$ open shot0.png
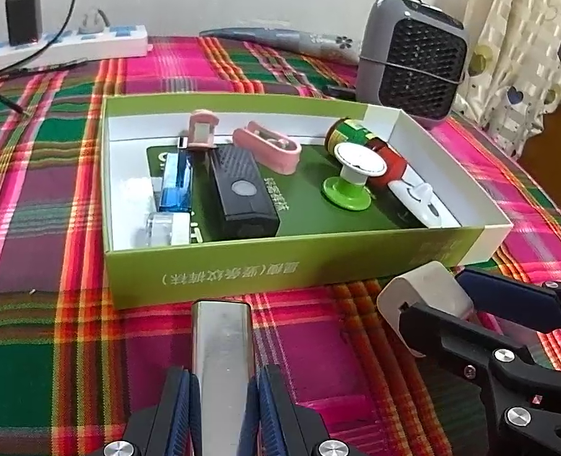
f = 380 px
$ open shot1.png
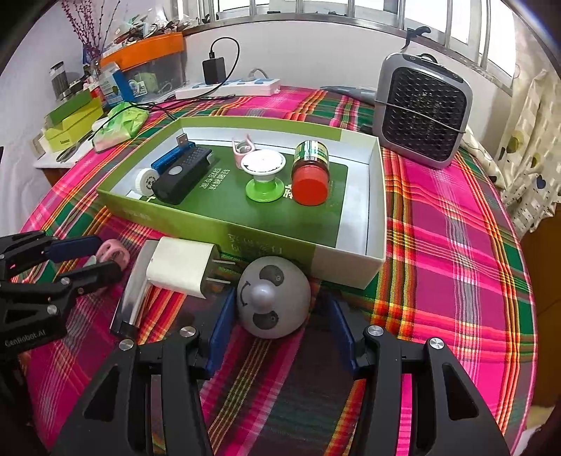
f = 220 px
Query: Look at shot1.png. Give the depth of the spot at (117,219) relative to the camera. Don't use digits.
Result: seventeen centimetres
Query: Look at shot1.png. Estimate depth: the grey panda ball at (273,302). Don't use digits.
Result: ten centimetres
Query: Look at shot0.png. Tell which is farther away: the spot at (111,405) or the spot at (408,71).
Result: the spot at (408,71)
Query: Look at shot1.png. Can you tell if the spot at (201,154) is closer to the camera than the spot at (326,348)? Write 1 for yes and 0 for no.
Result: 0
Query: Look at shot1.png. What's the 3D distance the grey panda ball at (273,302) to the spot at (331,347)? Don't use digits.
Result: four centimetres
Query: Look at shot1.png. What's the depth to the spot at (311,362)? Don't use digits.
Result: ten centimetres
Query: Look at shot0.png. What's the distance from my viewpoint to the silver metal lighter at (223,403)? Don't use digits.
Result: eleven centimetres
